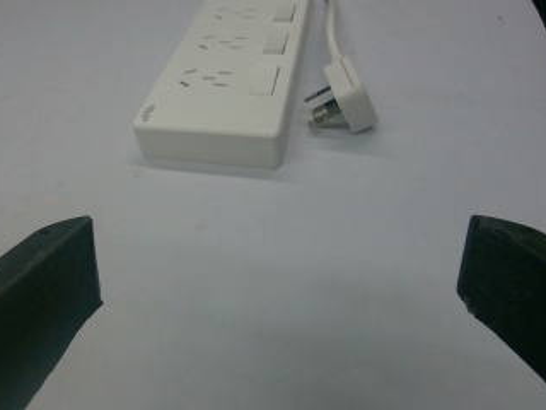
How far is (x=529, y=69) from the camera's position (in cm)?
26.6

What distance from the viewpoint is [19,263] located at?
6.3cm

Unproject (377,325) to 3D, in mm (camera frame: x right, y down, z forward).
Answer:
(43, 50, 157)

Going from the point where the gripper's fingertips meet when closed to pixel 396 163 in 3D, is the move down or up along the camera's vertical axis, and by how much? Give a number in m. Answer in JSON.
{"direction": "up", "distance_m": 0.030}

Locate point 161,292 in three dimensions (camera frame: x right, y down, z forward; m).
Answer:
(-0.052, 0.040, 0.167)

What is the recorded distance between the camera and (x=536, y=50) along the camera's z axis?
280mm

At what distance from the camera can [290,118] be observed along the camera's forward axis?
234mm

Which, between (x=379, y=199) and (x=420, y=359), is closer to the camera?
(x=420, y=359)

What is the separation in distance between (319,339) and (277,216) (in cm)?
6.6

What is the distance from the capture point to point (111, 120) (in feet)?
0.81

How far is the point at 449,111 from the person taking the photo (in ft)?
0.79

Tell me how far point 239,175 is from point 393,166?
0.09 m

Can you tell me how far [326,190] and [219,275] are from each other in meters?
0.07

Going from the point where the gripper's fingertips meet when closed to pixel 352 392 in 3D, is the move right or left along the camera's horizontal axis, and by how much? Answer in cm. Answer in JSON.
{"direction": "right", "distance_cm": 3.0}

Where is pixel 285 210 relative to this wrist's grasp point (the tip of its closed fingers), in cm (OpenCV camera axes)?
(0.7, -0.3, 8.2)

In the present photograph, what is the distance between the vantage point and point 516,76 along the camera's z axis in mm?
262

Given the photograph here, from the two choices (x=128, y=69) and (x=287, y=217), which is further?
(x=128, y=69)

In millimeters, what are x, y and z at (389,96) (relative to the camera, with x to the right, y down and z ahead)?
(77, -72, 253)

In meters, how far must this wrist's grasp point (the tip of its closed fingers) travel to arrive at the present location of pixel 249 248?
0.07

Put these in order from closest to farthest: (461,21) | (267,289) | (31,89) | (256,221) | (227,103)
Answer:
1. (267,289)
2. (256,221)
3. (227,103)
4. (31,89)
5. (461,21)

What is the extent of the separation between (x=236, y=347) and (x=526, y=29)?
0.32 meters

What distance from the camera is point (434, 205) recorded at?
195 mm

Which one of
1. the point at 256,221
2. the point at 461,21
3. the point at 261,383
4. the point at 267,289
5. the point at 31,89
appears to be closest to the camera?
the point at 261,383

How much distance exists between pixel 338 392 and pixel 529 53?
27.3 cm

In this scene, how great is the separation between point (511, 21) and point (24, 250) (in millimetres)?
370

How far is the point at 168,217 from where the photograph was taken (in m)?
0.19

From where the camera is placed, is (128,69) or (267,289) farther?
(128,69)
